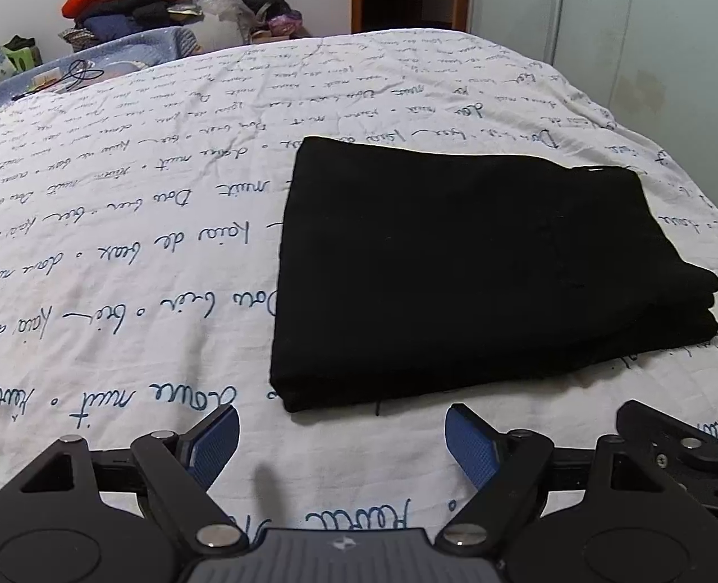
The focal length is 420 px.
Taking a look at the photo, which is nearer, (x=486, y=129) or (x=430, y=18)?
(x=486, y=129)

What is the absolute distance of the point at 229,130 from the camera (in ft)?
1.354

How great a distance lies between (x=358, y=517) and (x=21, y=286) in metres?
0.289

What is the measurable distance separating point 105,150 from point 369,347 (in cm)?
40.6

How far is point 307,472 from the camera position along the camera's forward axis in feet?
0.539

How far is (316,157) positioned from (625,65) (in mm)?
751

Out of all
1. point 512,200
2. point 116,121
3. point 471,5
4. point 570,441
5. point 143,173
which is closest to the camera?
point 570,441

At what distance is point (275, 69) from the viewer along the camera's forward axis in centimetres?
58.7

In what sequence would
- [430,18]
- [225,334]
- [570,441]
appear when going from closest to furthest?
1. [570,441]
2. [225,334]
3. [430,18]

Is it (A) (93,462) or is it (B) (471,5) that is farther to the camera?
(B) (471,5)

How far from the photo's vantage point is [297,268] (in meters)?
0.247

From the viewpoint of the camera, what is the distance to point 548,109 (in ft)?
1.432

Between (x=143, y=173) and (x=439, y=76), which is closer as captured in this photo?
(x=143, y=173)

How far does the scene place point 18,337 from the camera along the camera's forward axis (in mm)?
208

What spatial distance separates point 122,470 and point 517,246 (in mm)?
239

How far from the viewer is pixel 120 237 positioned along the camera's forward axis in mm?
281

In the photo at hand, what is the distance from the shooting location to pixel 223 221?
0.956 ft

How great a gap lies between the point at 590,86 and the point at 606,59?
0.297 feet

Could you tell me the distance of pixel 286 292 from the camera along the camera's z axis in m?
0.232

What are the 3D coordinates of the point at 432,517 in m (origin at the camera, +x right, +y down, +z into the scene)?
(0.030, 0.090, 0.149)

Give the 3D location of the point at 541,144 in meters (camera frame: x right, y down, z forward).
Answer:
(0.184, -0.149, 0.378)

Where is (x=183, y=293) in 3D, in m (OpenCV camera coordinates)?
(-0.106, 0.001, 0.238)

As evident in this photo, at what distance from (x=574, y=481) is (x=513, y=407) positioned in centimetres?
10.4
